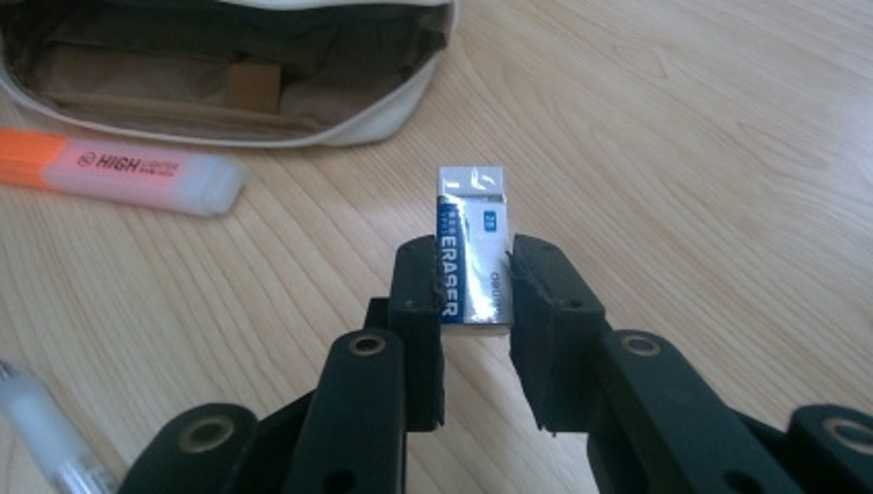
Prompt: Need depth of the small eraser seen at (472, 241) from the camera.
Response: 93 mm

